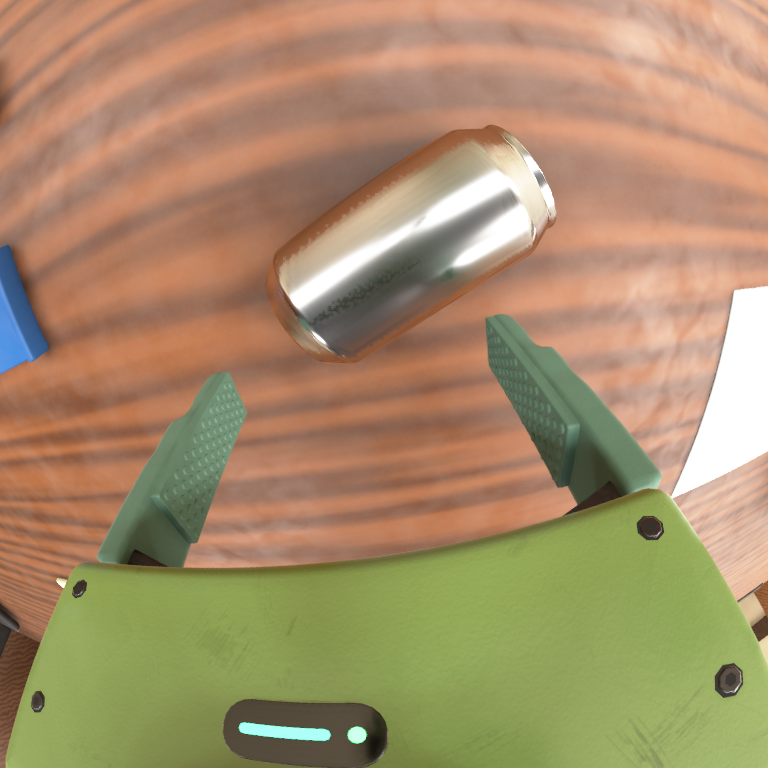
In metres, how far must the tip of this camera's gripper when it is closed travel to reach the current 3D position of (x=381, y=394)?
0.09

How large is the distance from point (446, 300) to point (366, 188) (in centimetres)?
5.6

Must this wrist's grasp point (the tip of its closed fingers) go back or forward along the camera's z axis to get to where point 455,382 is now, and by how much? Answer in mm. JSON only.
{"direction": "forward", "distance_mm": 87}

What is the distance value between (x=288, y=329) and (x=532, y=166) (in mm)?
117

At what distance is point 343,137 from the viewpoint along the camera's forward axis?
0.513 feet

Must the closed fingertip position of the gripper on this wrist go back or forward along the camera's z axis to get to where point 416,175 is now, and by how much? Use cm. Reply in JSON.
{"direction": "back", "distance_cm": 2.3}

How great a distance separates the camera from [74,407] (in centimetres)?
22.9

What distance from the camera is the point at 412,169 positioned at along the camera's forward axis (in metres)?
0.12

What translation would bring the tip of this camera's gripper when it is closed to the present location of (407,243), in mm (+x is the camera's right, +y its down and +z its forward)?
(19, -44, -20)

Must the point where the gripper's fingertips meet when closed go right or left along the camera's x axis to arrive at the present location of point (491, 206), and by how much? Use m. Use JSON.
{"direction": "right", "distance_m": 0.049}

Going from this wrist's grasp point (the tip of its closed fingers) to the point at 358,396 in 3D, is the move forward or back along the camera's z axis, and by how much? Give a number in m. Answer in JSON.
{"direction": "forward", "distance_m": 0.090}

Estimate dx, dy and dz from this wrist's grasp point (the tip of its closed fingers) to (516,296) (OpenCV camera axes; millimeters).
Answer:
(89, -45, 59)

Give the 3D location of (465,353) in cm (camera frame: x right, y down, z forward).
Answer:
(5.0, -1.9, 22.3)

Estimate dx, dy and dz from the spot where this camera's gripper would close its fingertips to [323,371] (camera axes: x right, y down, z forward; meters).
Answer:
(-0.027, -0.001, 0.079)

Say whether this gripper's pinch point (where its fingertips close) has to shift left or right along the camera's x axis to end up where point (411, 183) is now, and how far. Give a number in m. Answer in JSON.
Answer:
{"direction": "right", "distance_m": 0.021}

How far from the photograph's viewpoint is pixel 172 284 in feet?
0.62

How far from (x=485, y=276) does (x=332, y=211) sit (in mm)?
68

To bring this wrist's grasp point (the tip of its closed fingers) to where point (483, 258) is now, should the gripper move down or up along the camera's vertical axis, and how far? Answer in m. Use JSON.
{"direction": "up", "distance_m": 0.041}

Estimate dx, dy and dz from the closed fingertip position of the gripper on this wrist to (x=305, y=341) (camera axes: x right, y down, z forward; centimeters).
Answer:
(-2.1, -1.1, 0.2)

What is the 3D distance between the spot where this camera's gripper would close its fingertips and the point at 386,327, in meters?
0.02
